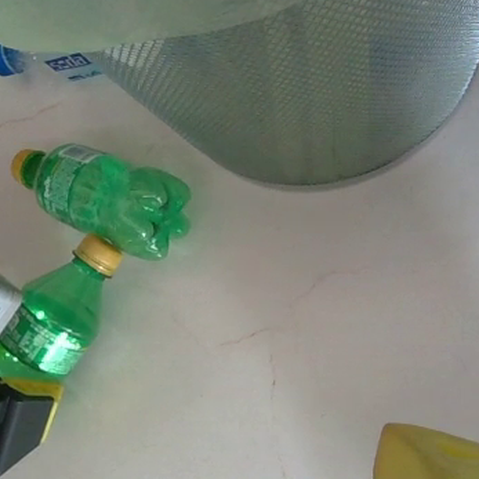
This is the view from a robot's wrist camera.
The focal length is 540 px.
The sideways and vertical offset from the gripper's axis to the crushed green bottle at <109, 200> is 4 cm to the left and 6 cm down.
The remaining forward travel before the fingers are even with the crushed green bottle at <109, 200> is 27 cm.
